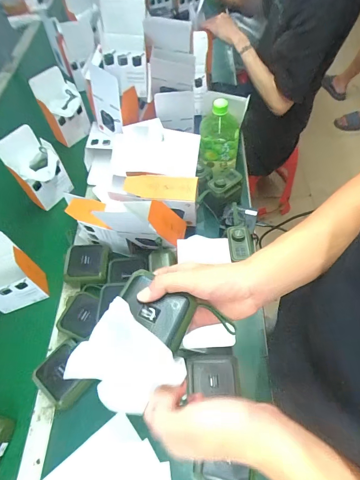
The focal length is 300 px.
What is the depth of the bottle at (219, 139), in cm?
68.1
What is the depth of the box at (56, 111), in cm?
84.8
